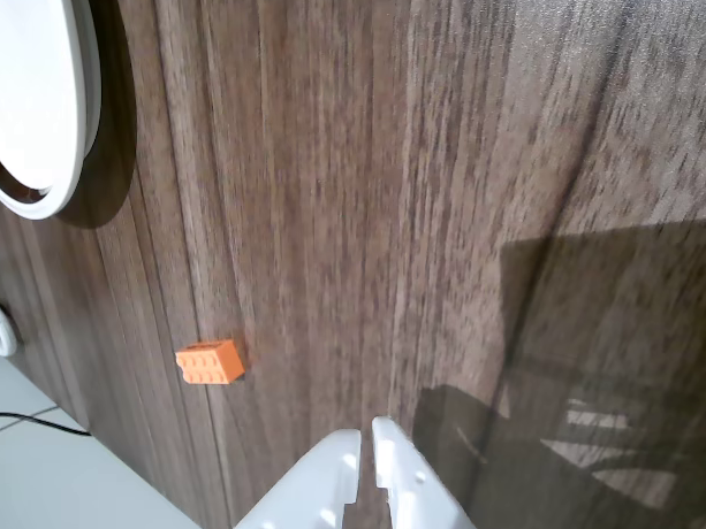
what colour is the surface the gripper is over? brown wood grain
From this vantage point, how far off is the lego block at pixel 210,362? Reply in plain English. The z-distance from the camera to the lego block at pixel 210,362 is 7.0 in.
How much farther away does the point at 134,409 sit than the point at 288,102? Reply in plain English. Depth-wise, the point at 134,409 exceeds the point at 288,102 by 6.0 in.
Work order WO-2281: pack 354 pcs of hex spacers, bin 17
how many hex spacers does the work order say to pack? The work order says to pack 354 pcs.
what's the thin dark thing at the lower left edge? a black cable
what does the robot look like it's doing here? reaching to pick up a small brick
